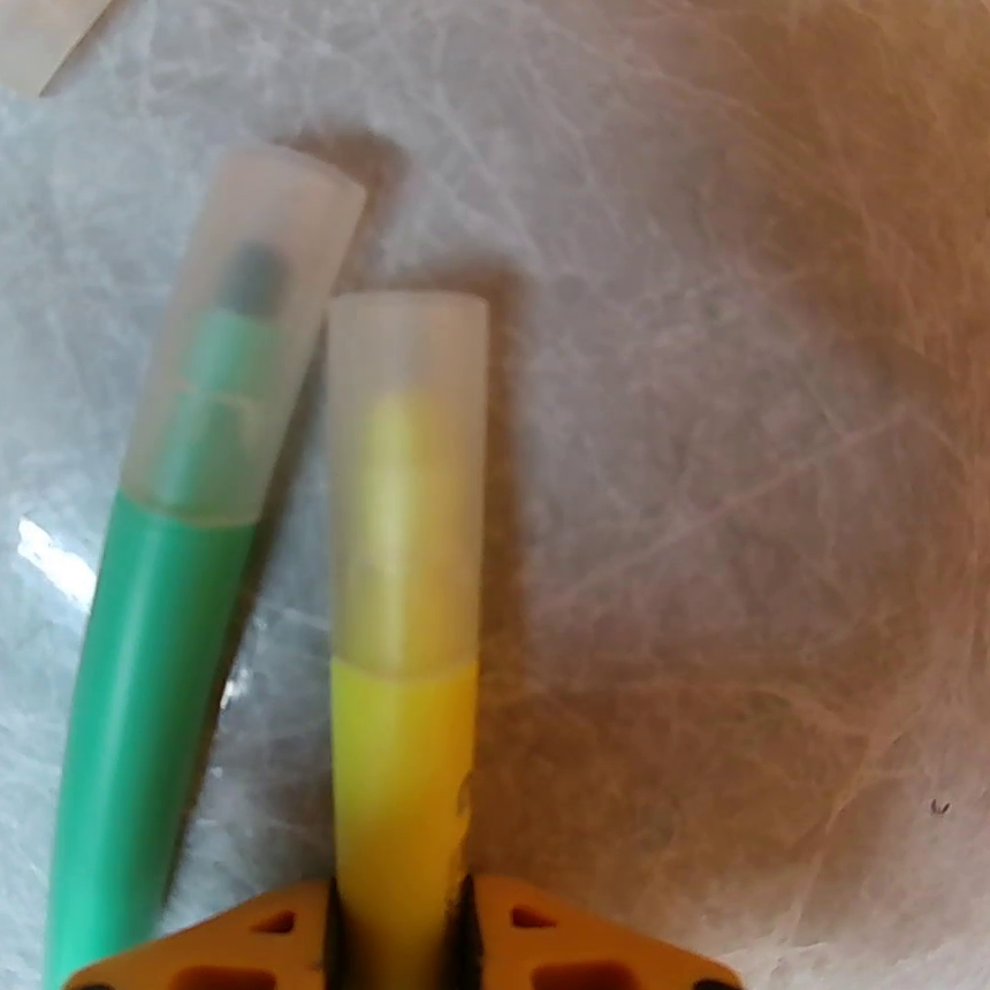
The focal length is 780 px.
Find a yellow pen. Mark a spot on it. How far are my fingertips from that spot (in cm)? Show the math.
Where the fingertips would meet: pixel (400, 884), depth: about 9.0 cm
Yellow pen: pixel (408, 357), depth: about 7.2 cm
Ahead = object depth - fingertip depth = 7.2 - 9.0 = -1.8 cm
Right of the fingertips: about 0.0 cm
Down from the fingertips: about -6.2 cm
Straight-line distance = sqrt(ahead^2 + right^2 + down^2) = sqrt((-1.8)^2 + 0.0^2 + (-6.2)^2) = 6.5 cm
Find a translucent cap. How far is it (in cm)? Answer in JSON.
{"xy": [269, 243], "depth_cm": 7.9}
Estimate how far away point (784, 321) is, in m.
0.076
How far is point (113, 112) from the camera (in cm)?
7.7
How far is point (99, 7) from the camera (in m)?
0.075
